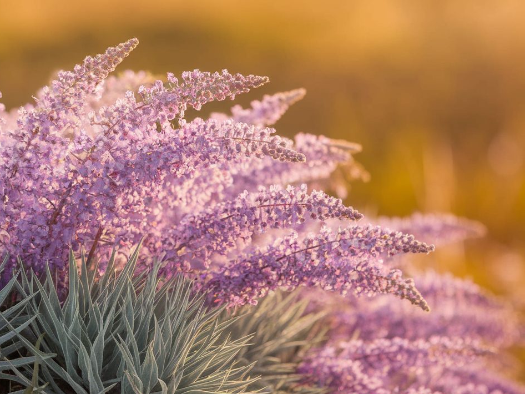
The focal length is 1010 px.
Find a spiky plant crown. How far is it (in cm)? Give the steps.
Position in the image: (132, 342)
Opposite edges: (34, 320), (248, 368)
Apparent size = √((248 − 34)² + (368 − 320)²) = 219 px
Physical size ≈ 13.2 cm
Distance = focal length × physical size / apparent size = 1010 × 13.2 / 219 = 60.9 cm
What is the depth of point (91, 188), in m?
0.615
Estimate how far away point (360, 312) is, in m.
0.891
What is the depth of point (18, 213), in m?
0.633
